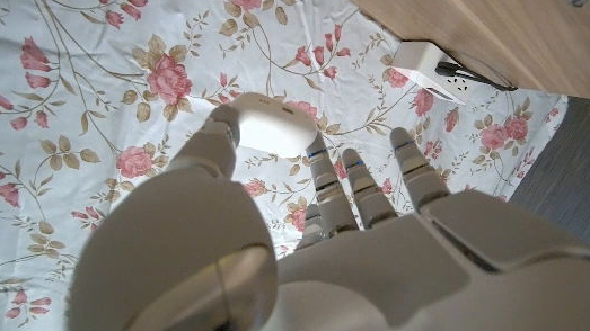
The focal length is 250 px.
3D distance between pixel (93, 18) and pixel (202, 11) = 0.13 metres
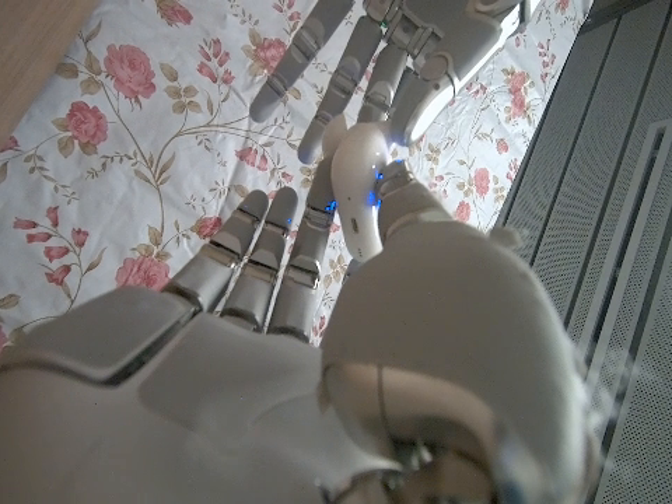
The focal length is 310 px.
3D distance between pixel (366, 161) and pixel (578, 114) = 1.91 metres
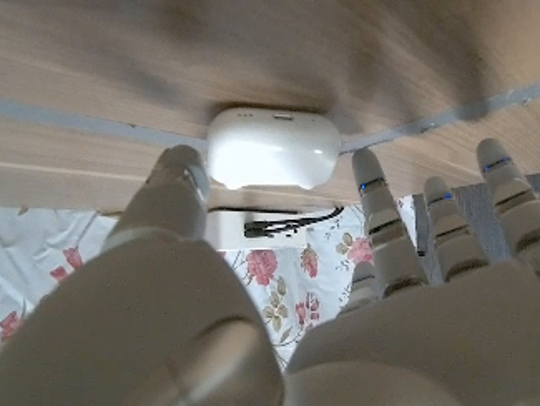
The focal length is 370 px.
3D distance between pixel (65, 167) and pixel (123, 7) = 0.18 metres
